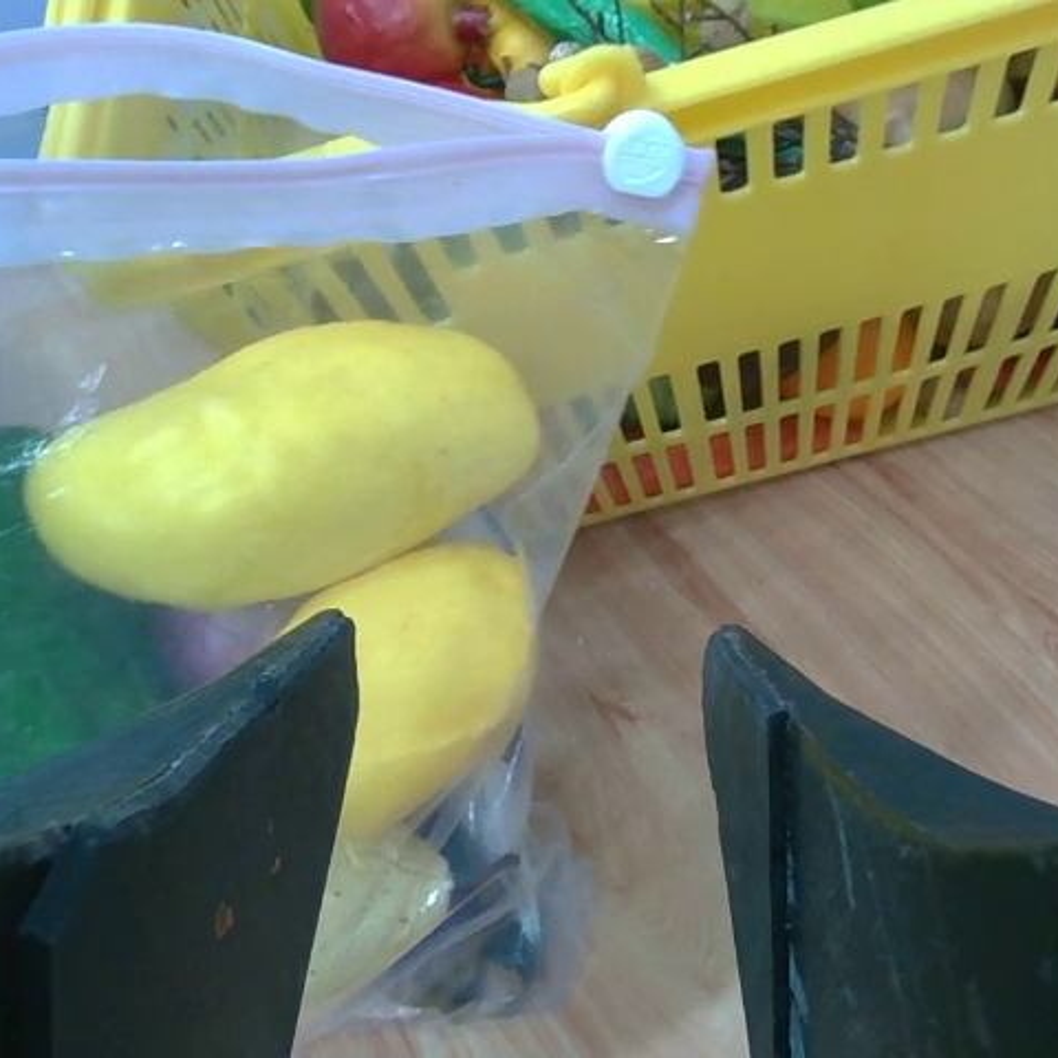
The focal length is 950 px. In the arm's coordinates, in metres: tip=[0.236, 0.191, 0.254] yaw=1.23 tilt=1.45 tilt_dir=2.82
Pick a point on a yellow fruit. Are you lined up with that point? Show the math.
Yellow fruit: at (241, 490)
Spot straight below the gripper: (673, 918)
Offset right in the image: about -0.071 m
Offset up in the image: about 0.053 m
Image right, in the arm's axes = (cos(yaw), sin(yaw)) = (cos(1.23), sin(1.23)) = (0.334, 0.942)
Image up, in the arm's axes = (-sin(yaw), cos(yaw)) = (-0.942, 0.334)
Move = offset right * image right + offset up * image up = -0.071 * (0.334, 0.942) + 0.053 * (-0.942, 0.334) = (-0.074, -0.049) m
New position = tip + move = (0.236, 0.191) + (-0.074, -0.049) = (0.162, 0.142) m
Length of the move = sqrt((-0.074)^2 + (-0.049)^2) = 0.089 m
Lined up (within 0.02 m)? 0.089 >= 0.02, so no
